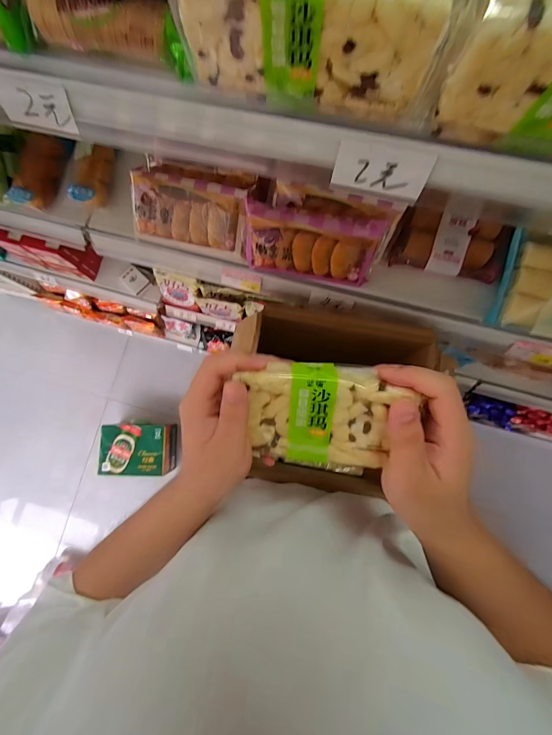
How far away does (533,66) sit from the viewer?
18.0cm

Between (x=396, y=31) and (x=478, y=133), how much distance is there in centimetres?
8.7

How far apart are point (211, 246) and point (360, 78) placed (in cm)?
33.7

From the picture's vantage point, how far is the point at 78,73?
242mm

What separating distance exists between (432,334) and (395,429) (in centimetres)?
31.6

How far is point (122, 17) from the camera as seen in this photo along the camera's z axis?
213 mm

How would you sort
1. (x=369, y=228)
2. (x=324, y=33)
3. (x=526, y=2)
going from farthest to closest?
(x=369, y=228) → (x=324, y=33) → (x=526, y=2)

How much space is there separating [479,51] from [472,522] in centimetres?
30.9

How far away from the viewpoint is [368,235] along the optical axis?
449 millimetres

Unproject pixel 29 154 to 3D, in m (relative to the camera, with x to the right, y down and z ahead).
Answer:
(-0.408, -0.351, 0.508)

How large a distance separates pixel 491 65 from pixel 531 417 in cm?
133.7

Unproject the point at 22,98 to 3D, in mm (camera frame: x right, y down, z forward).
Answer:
(-215, -227, 258)

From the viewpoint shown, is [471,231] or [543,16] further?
[471,231]

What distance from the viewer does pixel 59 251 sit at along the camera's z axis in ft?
2.486

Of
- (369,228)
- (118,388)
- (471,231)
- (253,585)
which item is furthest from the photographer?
(118,388)

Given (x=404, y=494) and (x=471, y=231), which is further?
(x=471, y=231)

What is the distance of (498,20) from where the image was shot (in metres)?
0.163

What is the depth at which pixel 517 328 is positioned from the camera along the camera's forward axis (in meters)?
0.496

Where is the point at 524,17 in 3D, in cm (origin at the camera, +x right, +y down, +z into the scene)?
(11.5, -16.5, 16.3)

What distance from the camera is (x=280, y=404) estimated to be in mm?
275

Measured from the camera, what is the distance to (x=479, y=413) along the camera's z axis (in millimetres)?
1215

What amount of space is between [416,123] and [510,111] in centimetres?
5.3

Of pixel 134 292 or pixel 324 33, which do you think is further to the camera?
pixel 134 292
